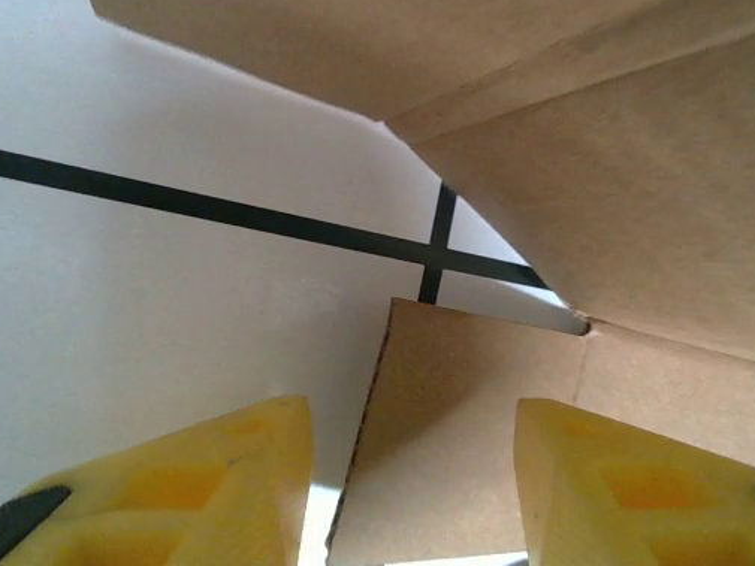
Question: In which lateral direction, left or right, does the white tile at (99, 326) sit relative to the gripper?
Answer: Left.

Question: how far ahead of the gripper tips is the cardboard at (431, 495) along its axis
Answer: 0.8 cm.

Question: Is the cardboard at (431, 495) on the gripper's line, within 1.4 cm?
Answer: No.

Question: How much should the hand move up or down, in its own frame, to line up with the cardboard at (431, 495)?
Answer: 2.7 cm down.

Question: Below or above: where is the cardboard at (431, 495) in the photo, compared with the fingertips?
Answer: Below.

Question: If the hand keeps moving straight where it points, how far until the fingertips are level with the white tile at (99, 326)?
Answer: 0.6 cm.

